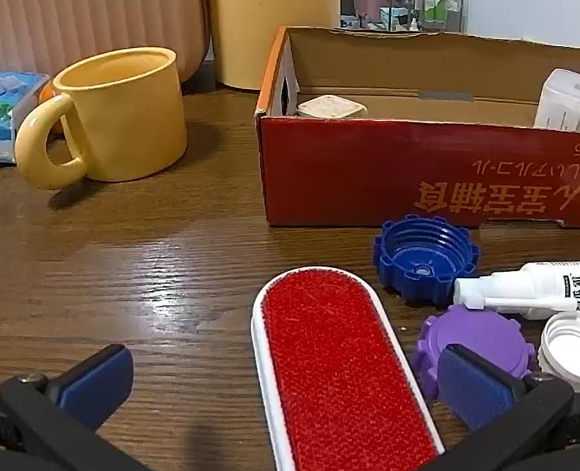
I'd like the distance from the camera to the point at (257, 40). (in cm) Somewhere near 44.5 cm.
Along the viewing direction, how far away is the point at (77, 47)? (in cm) I'd estimate 42.6 cm.
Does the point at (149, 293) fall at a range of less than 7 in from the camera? no
